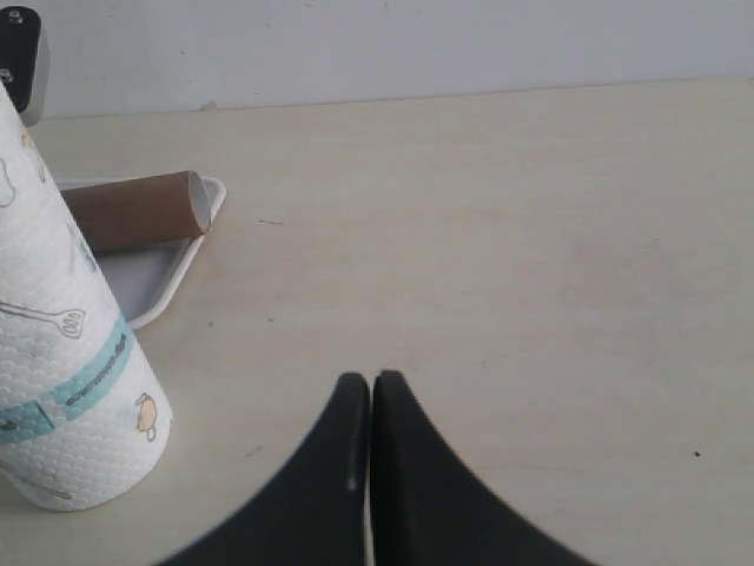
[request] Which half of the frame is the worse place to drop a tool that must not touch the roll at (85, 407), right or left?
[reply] Left
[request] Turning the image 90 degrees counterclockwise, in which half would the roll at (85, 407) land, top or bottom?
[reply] Bottom
